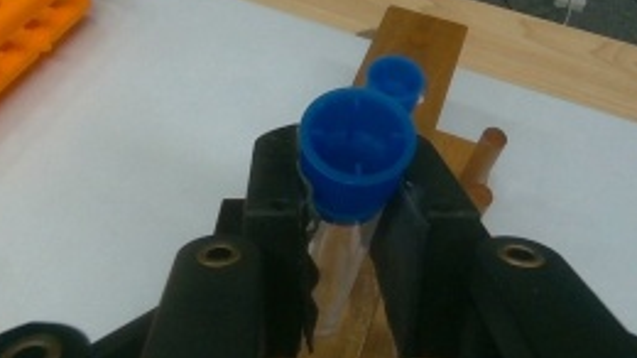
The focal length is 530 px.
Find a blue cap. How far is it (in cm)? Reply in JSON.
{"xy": [356, 126], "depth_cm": 8.7}
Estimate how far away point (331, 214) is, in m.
0.087
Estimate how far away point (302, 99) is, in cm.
31.1
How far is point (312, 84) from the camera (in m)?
0.318
